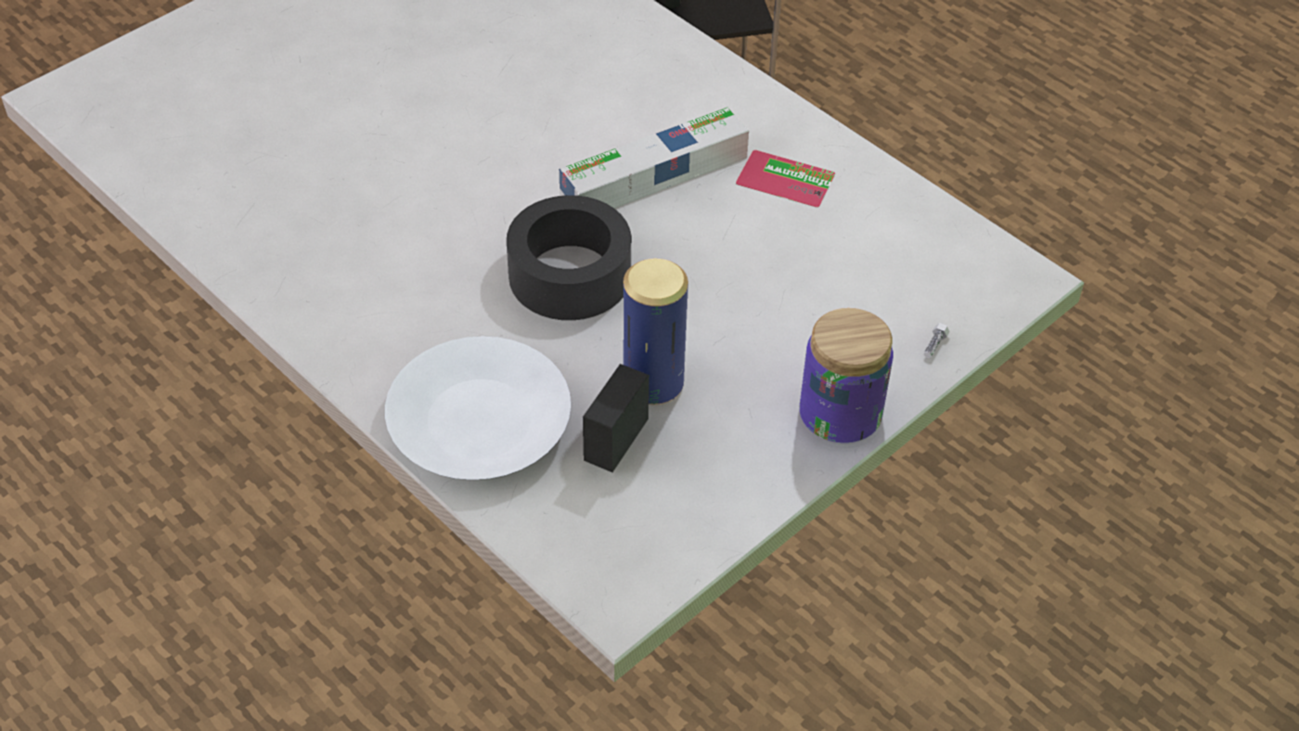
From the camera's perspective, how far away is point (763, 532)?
1422 mm

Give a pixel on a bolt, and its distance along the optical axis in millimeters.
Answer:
(936, 339), 1550 millimeters

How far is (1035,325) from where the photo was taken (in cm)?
158.6

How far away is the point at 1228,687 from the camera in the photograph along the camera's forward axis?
227.7 cm

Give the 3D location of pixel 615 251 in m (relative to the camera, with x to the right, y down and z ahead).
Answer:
(-0.030, -0.102, 1.562)

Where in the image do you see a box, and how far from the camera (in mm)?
[615,417], 1421 mm

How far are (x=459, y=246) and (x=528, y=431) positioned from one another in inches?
9.35

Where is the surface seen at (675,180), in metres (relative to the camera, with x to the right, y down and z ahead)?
(0.025, -0.179, 1.684)

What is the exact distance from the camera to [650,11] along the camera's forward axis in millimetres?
1867

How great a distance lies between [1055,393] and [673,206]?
1.12 m

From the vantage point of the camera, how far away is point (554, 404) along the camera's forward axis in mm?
1487

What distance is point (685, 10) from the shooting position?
277.3 centimetres

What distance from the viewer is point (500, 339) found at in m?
1.53

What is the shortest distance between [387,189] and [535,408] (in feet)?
1.04

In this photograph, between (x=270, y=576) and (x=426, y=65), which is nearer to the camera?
(x=426, y=65)

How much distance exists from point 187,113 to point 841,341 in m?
0.74

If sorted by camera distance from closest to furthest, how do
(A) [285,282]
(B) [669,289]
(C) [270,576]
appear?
(B) [669,289] → (A) [285,282] → (C) [270,576]

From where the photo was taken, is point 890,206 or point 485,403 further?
point 890,206

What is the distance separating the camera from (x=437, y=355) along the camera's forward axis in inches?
59.74
